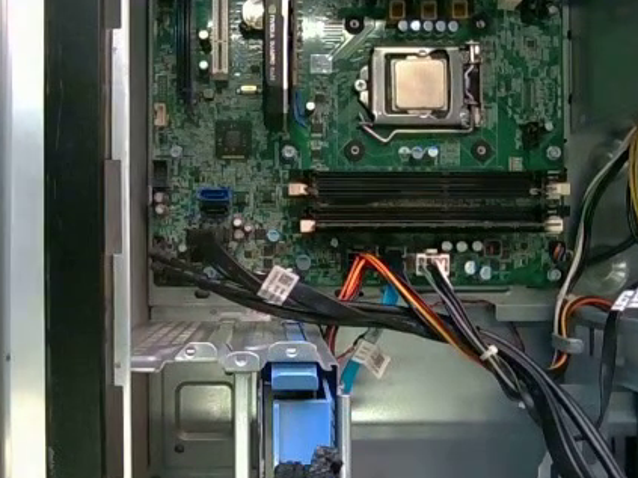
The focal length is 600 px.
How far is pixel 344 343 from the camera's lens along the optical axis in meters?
0.319

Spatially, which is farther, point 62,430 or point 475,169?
point 475,169

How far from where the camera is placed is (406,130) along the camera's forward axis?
0.354 meters

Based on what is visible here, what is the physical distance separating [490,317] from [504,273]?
2.9 centimetres

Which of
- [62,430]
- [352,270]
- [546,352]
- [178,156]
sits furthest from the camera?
[546,352]

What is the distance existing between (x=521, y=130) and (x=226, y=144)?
17.3 cm

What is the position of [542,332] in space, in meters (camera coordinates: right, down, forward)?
(0.135, 0.057, 0.372)

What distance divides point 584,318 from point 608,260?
60 millimetres

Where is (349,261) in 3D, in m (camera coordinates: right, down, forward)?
(0.016, 0.013, 0.335)

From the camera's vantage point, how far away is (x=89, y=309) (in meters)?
0.189

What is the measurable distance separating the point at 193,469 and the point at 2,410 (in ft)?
0.411

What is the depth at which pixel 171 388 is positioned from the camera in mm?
356

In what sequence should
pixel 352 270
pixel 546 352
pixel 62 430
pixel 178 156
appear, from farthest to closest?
1. pixel 546 352
2. pixel 178 156
3. pixel 352 270
4. pixel 62 430

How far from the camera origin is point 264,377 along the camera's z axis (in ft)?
0.703

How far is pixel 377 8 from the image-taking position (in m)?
0.357

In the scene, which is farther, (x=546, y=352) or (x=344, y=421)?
(x=546, y=352)

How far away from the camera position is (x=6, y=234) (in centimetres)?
35.5

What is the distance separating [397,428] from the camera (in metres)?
0.372

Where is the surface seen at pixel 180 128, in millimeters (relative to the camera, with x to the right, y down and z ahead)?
(-81, -64, 345)

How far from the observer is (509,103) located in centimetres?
36.3

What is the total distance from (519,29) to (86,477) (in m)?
0.332

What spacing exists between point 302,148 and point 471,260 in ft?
0.389

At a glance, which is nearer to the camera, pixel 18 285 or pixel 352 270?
pixel 352 270
